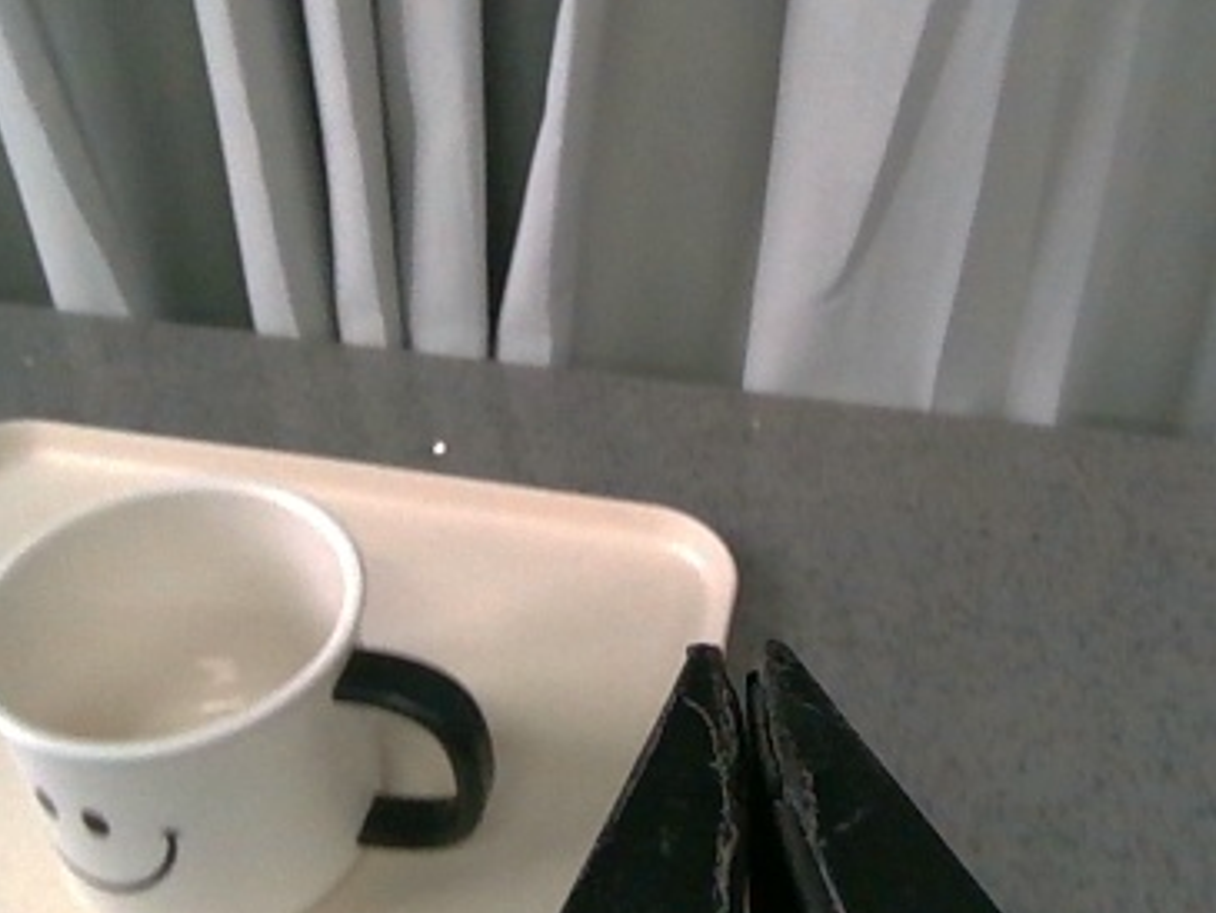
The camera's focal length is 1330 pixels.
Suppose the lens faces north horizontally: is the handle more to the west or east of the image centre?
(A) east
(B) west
(B)
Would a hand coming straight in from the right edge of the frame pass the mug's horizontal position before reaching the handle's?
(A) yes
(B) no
(B)
